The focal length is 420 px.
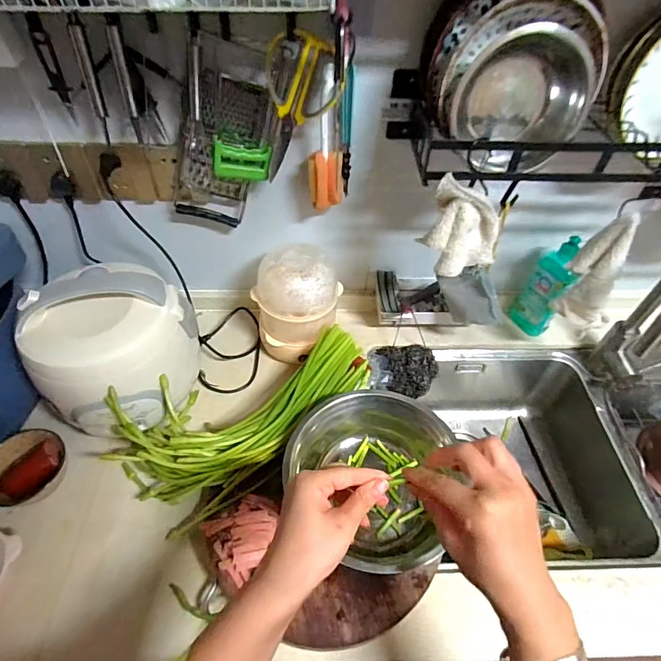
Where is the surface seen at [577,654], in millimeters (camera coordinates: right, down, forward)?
(181, 238, 306)

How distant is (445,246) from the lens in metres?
0.536

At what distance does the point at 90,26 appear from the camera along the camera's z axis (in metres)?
0.487

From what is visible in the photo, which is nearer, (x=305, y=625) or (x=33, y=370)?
(x=305, y=625)

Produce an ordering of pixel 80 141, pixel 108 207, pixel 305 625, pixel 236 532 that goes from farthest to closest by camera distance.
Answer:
pixel 108 207
pixel 80 141
pixel 236 532
pixel 305 625

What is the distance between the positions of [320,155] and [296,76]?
0.102 metres

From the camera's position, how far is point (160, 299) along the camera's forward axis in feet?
1.974

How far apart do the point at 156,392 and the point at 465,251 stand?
475mm

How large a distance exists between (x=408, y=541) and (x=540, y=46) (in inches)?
23.83

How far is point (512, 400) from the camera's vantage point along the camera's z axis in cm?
97.6

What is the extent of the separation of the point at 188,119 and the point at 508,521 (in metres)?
0.591

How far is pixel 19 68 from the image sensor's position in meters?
0.510

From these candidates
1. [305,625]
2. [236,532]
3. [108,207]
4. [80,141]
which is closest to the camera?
[305,625]

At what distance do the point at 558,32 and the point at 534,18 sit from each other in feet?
0.096

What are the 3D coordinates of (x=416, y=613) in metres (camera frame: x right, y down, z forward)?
(0.109, 0.358, 0.528)

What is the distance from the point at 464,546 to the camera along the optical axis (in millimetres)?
325

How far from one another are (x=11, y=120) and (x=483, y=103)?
2.047 feet

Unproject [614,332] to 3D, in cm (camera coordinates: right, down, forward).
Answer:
(50.8, 0.3, 74.7)

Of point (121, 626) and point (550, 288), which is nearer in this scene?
point (121, 626)

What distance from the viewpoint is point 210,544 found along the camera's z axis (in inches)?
21.34

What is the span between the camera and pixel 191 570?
0.566 metres

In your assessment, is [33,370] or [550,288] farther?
[550,288]

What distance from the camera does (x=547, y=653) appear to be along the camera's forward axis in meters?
0.298
